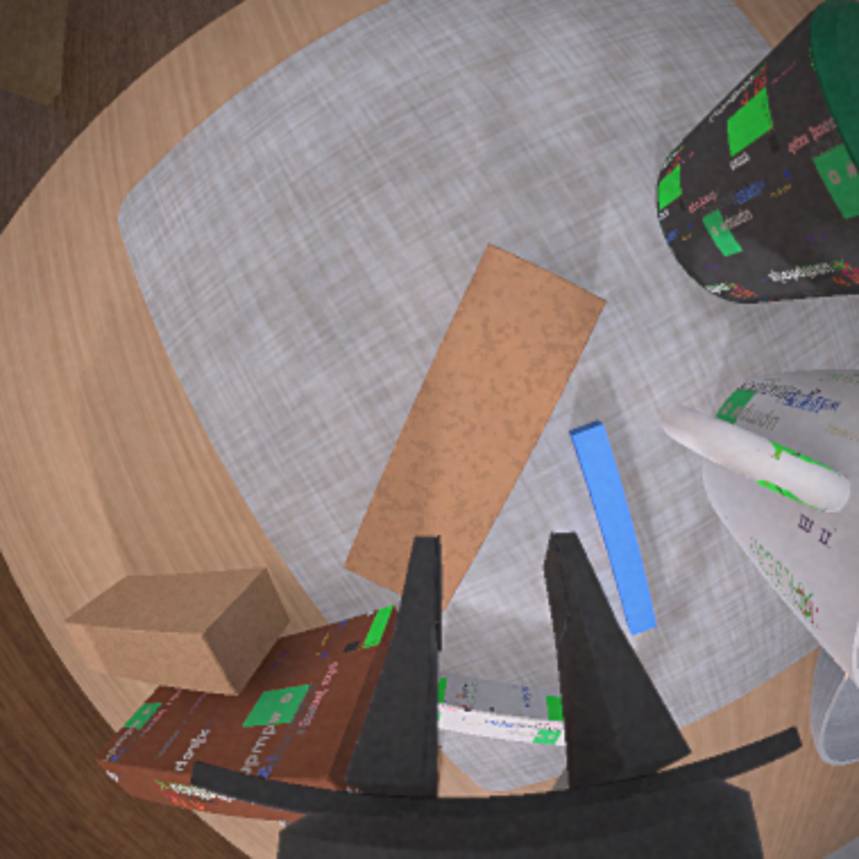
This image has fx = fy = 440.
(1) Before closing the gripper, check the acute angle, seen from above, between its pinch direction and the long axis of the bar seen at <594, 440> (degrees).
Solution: about 69°
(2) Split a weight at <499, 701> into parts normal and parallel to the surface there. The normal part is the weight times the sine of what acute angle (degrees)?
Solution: about 1°
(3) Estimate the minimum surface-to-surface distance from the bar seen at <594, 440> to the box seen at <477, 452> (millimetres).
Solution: about 14 mm
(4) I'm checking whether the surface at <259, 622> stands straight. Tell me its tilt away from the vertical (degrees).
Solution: about 0°
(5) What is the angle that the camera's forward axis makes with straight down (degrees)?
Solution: about 14°
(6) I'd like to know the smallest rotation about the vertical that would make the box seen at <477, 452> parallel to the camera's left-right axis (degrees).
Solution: about 66°
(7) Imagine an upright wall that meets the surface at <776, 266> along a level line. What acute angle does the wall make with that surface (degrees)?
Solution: about 0°
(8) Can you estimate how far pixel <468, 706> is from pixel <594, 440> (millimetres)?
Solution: about 133 mm
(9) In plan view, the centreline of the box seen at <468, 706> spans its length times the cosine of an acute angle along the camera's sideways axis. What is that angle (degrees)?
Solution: about 12°
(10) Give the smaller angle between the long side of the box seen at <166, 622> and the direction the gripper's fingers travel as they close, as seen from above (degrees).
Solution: about 13°
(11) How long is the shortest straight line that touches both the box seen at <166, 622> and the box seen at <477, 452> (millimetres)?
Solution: about 55 mm
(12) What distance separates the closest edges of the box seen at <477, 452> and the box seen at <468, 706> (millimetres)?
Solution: about 54 mm
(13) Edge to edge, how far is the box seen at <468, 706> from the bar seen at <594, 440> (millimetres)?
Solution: about 47 mm
